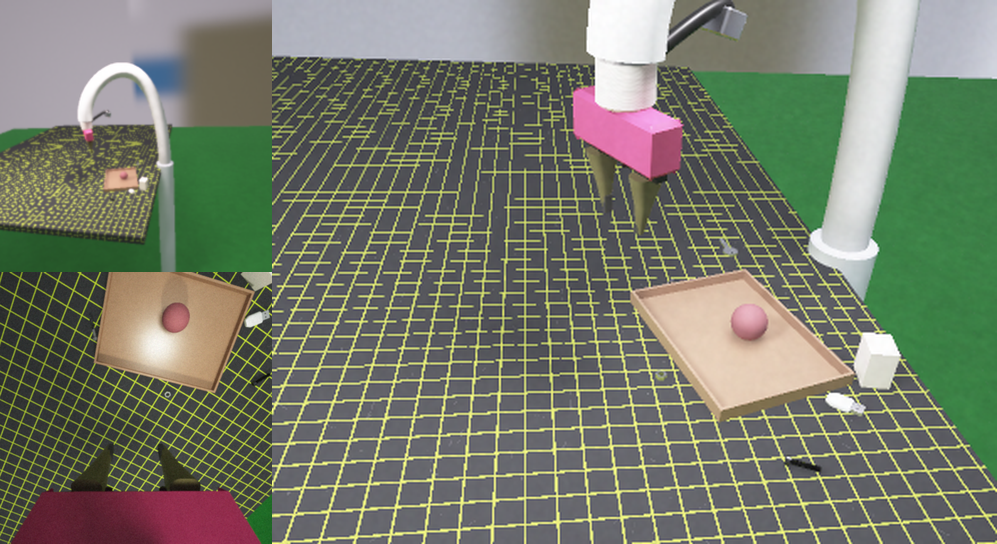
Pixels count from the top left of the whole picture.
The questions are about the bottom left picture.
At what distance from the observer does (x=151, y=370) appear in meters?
0.304

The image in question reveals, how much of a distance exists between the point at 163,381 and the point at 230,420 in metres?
0.151

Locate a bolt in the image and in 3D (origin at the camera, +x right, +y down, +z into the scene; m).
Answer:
(93, 330), at (-0.067, -0.122, 0.280)

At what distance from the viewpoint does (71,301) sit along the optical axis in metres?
0.275

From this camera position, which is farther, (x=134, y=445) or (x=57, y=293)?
(x=134, y=445)

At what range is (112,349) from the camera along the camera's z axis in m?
0.293

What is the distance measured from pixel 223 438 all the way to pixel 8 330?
423 millimetres

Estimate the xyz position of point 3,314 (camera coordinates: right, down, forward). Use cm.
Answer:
(-20.7, -14.6, 28.1)

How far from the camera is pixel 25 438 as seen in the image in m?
0.349

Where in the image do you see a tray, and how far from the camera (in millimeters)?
[161, 349], 293 millimeters

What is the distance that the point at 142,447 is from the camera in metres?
0.354

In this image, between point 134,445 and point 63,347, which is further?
point 134,445

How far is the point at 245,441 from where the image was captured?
349 mm

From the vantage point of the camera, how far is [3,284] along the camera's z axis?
0.268 m

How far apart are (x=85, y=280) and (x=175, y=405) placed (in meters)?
0.244

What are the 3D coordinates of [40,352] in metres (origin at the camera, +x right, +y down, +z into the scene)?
(-0.159, -0.093, 0.298)

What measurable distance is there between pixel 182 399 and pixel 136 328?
145 millimetres

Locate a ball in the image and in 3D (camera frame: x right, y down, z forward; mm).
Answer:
[175, 317], at (55, -123, 242)

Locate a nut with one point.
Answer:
(168,395)

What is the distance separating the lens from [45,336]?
0.954 feet

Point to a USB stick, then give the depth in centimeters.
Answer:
[256,318], 27.3 centimeters
